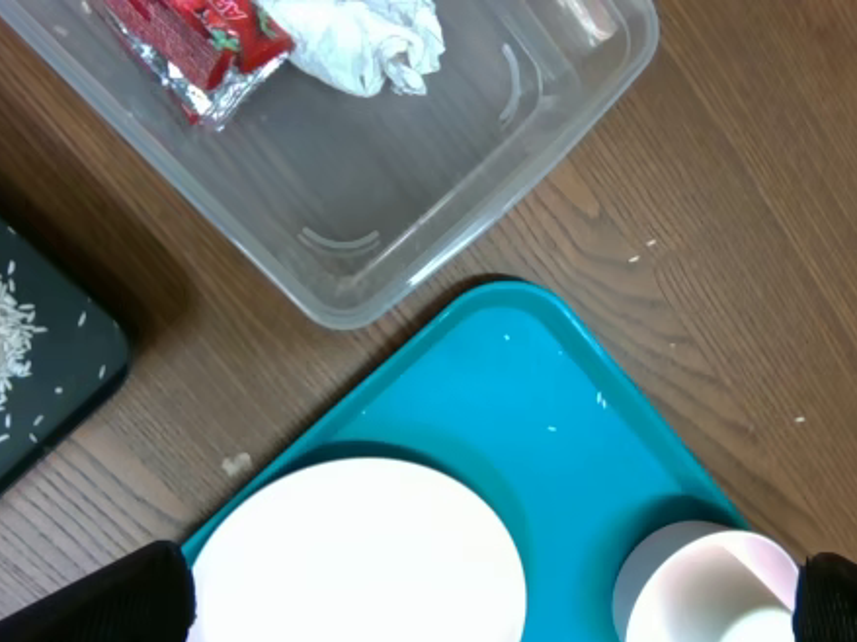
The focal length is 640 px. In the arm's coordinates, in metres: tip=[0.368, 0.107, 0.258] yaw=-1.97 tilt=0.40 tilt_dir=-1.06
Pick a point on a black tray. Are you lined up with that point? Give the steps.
Black tray: at (79, 352)
Where the gripper would land: (372, 349)
Offset right in the image ≈ -0.142 m
Offset up in the image ≈ 0.003 m
Image right, in the arm's axes = (cos(yaw), sin(yaw)) = (cos(-1.97), sin(-1.97)) = (-0.389, -0.921)
Image up, in the arm's axes = (-sin(yaw), cos(yaw)) = (0.921, -0.389)
Move = offset right * image right + offset up * image up = -0.142 * (-0.389, -0.921) + 0.003 * (0.921, -0.389) = (0.058, 0.130) m
Goal = tip + move = (0.368, 0.107) + (0.058, 0.130) = (0.426, 0.237) m
Length of the move = sqrt(0.058^2 + 0.130^2) = 0.142 m
Lined up (within 0.02 m)? 0.142 >= 0.02, so no
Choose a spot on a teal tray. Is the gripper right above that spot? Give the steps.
Teal tray: at (500, 401)
Where the gripper would land: (372, 349)
Offset right in the image ≈ 0.072 m
Offset up in the image ≈ -0.032 m
Image right, in the arm's axes = (cos(yaw), sin(yaw)) = (cos(-1.97), sin(-1.97)) = (-0.389, -0.921)
Image up, in the arm's axes = (-sin(yaw), cos(yaw)) = (0.921, -0.389)
Move = offset right * image right + offset up * image up = 0.072 * (-0.389, -0.921) + (-0.032) * (0.921, -0.389) = (-0.057, -0.054) m
Goal = tip + move = (0.368, 0.107) + (-0.057, -0.054) = (0.311, 0.053) m
Length of the move = sqrt((-0.057)^2 + (-0.054)^2) = 0.079 m
Lined up (within 0.02 m)? 0.079 >= 0.02, so no
